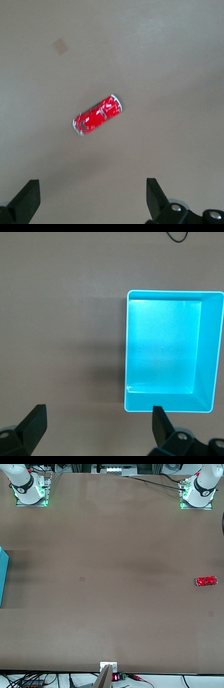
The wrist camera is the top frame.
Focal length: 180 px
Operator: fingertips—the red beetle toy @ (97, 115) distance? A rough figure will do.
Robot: 24 centimeters
